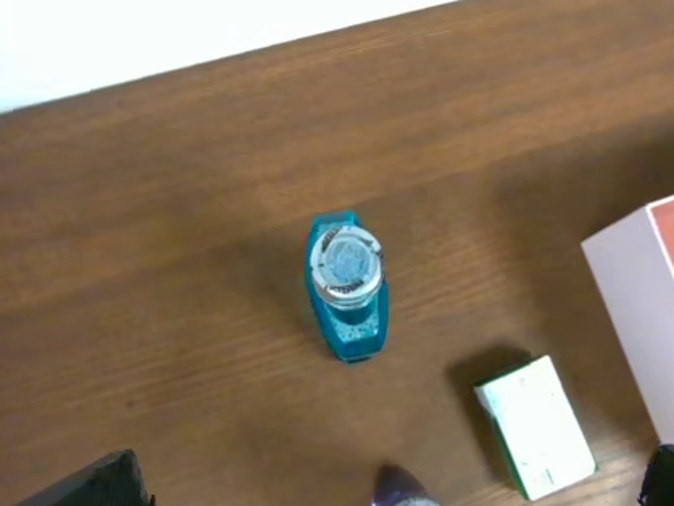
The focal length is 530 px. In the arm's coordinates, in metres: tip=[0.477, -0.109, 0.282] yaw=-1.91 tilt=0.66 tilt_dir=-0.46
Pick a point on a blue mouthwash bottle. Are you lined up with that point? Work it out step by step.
Blue mouthwash bottle: at (347, 289)
Spot straight below the gripper: (363, 418)
Error right in the image: about -0.011 m
Error up in the image: about 0.059 m
Image right, in the arm's axes = (cos(yaw), sin(yaw)) = (cos(-1.91), sin(-1.91)) = (-0.333, -0.943)
Image up, in the arm's axes = (-sin(yaw), cos(yaw)) = (0.943, -0.333)
Move = error right * image right + error up * image up = -0.011 * (-0.333, -0.943) + 0.059 * (0.943, -0.333) = (0.059, -0.009) m
New position = tip + move = (0.477, -0.109) + (0.059, -0.009) = (0.536, -0.118) m
Distance to move = sqrt(0.059^2 + (-0.009)^2) = 0.060 m
Lined up (within 0.02 m)? 0.060 >= 0.02, so no
